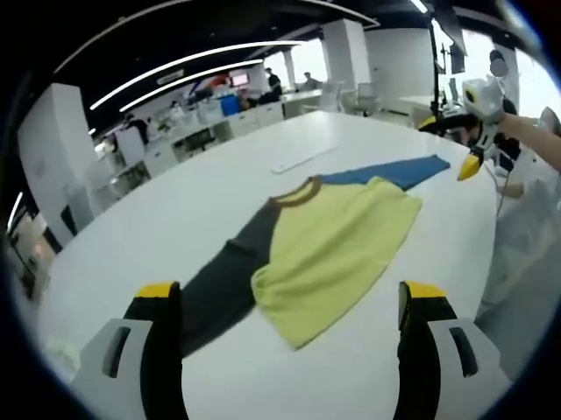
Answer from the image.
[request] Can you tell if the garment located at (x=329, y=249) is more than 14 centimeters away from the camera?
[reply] Yep.
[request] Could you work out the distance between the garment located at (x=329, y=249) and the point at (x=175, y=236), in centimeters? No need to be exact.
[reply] 35 centimeters.
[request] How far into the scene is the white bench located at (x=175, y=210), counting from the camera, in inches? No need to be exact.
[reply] 19 inches.
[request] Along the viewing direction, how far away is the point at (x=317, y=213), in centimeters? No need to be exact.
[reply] 37 centimeters.
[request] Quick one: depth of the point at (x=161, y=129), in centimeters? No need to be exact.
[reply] 385 centimeters.
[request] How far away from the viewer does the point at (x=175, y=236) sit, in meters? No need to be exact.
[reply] 0.39 meters.
